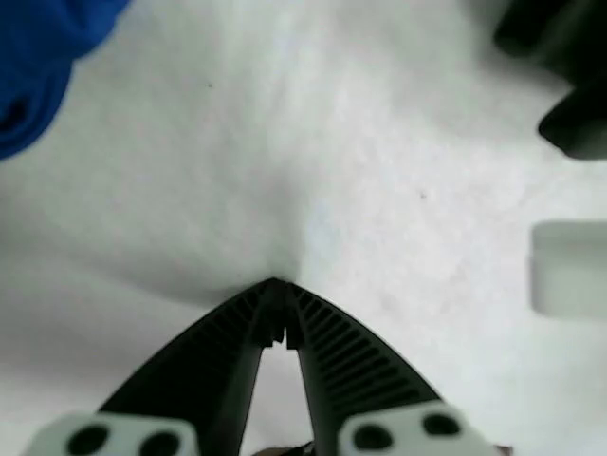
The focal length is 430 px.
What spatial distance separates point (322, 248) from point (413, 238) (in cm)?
2.3

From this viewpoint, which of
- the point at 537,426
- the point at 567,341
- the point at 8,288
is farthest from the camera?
the point at 537,426

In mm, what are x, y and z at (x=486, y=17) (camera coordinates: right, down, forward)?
(33, -37, 77)

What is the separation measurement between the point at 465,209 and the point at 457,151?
0.65 inches

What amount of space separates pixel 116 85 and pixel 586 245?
11.9 centimetres

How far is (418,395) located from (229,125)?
0.065 meters

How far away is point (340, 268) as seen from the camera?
11.2 centimetres

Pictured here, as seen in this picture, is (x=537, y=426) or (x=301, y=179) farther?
(x=537, y=426)

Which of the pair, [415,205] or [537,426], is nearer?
[415,205]

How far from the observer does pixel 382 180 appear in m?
0.096

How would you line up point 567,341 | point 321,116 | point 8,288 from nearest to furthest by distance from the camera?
point 321,116 < point 8,288 < point 567,341

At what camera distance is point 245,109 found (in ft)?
0.274

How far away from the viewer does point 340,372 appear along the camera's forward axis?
3.58 inches

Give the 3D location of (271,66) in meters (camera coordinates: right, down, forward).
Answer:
(-0.006, -0.030, 0.079)

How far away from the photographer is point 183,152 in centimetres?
8.8

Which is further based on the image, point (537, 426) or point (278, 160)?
point (537, 426)

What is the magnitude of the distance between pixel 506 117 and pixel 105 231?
3.59 inches

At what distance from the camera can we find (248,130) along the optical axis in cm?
8.6

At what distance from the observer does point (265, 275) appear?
4.41 inches

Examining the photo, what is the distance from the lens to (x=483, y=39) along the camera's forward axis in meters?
0.079

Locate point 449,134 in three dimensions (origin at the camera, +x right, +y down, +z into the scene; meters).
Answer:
(0.031, -0.020, 0.090)

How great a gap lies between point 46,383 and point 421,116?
13.3 centimetres

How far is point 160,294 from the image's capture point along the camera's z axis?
0.369 feet
